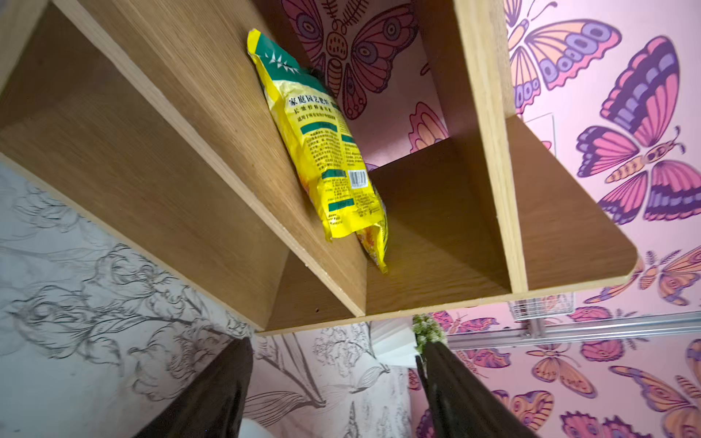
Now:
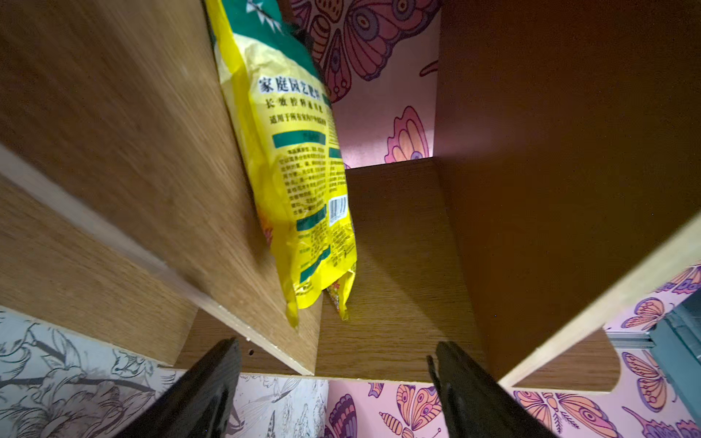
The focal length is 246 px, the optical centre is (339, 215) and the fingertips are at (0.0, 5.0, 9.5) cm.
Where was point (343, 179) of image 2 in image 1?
[360, 159]
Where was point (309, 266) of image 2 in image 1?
[335, 201]
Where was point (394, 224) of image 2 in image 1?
[419, 196]
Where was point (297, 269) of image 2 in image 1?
[325, 201]
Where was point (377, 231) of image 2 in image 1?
[406, 205]
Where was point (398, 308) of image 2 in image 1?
[428, 255]
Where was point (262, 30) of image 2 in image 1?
[287, 74]
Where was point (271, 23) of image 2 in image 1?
[292, 69]
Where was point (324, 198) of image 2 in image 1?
[342, 166]
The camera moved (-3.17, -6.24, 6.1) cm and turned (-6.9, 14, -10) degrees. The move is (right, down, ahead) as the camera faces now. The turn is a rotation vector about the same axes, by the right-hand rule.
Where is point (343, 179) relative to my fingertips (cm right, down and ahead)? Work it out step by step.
Same point in image 1: (360, 159)
Lens distortion: small
With the camera's turn undone = (360, 159) rotated by (6.9, -14, 10) degrees = (312, 126)
Shift in y = 126 − 179 = -53 px
Pixels from centre = 126 − 215 = -89 px
Depth = (focal length × move down − pixels from centre × move ahead) ÷ shift = (246 × (-6.24) − (-89) × 6.1) ÷ (-53) = (-1535.04 − (-542.9)) ÷ (-53) = -992.14 ÷ (-53) = 18.7 cm
Right of the camera ≈ 0.3 cm
Down from the camera ≈ -2.5 cm
Offset = (right, down, depth) − fingertips = (0.3, -2.5, 18.7) − (0.0, 5.0, 9.5) = (0.3, -7.5, 9.2) cm
Would closing now pinch that exact spot? no
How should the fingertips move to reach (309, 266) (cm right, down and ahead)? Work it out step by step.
Same point in image 1: (335, 201)
Lens distortion: small
With the camera's turn undone = (335, 201) rotated by (6.9, -14, 10) degrees = (278, 164)
Shift in y = 164 − 266 = -102 px
Pixels from centre = 164 − 215 = -51 px
Depth = (focal length × move down − pixels from centre × move ahead) ÷ shift = (246 × (-6.24) − (-51) × 6.1) ÷ (-102) = (-1535.04 − (-311.1)) ÷ (-102) = -1223.94 ÷ (-102) = 12.0 cm
Right of the camera ≈ -1.5 cm
Down from the camera ≈ 2.3 cm
Offset = (right, down, depth) − fingertips = (-1.5, 2.3, 12.0) − (0.0, 5.0, 9.5) = (-1.5, -2.7, 2.5) cm
Would closing now pinch that exact spot? no
